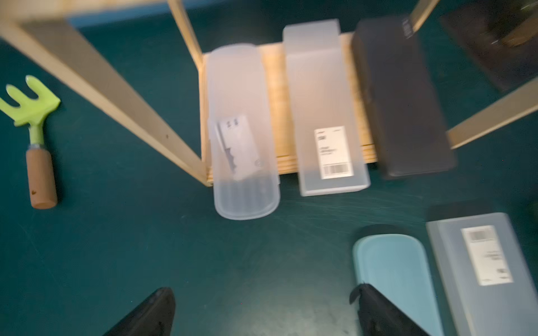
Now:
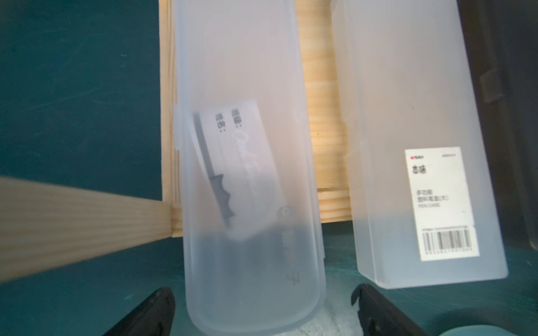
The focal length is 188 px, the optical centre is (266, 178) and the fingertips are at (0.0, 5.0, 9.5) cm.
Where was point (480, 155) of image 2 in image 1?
[355, 129]
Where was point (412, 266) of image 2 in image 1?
[318, 182]
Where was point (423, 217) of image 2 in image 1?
[323, 159]
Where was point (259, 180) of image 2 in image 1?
[247, 149]
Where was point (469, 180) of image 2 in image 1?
[348, 141]
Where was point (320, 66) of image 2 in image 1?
[282, 95]
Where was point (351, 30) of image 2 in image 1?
[291, 76]
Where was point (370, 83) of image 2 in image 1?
[301, 100]
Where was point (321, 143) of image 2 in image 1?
[282, 133]
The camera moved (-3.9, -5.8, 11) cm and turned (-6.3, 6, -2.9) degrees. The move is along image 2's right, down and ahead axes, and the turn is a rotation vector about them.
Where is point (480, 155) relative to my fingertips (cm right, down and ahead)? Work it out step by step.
Same point in image 1: (355, 129)
Lens distortion: small
Corrected for the turn = (355, 129) rotated by (6.3, -6, 2.9) degrees = (337, 113)
Disparity in x = 337 - 480 = -143 px
Pixels from centre = 337 - 266 = 71 px
Depth = (focal length * move right - pixels from centre * move ahead) / disparity = (188 * (-3.9) - 71 * 11) / (-143) = (-733.2 - 781) / (-143) = -1514.2 / (-143) = 10.6 cm
Right of the camera = (x - centre x) * depth / focal length = (480 - 266) * 10.6 / 188 = 12.1 cm
Down from the camera = (y - centre y) * depth / focal length = (155 - 178) * 10.6 / 188 = -1.3 cm
From the fingertips = (right, down, depth) - fingertips = (12.1, -1.3, 10.6) - (0.0, 5.0, 9.5) = (12.1, -6.3, 1.1) cm
Between the fingers? no
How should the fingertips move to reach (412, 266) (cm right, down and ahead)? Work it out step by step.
Same point in image 1: (318, 182)
Lens distortion: small
Corrected for the turn = (318, 182) rotated by (6.3, -6, 2.9) degrees = (298, 164)
Disparity in x = 298 - 412 = -114 px
Pixels from centre = 298 - 266 = 32 px
Depth = (focal length * move right - pixels from centre * move ahead) / disparity = (188 * (-3.9) - 32 * 11) / (-114) = (-733.2 - 352) / (-114) = -1085.2 / (-114) = 9.5 cm
Right of the camera ≈ 7.4 cm
Down from the camera ≈ 4.2 cm
From the fingertips = (right, down, depth) - fingertips = (7.4, 4.2, 9.5) - (0.0, 5.0, 9.5) = (7.4, -0.8, 0.0) cm
Between the fingers? no
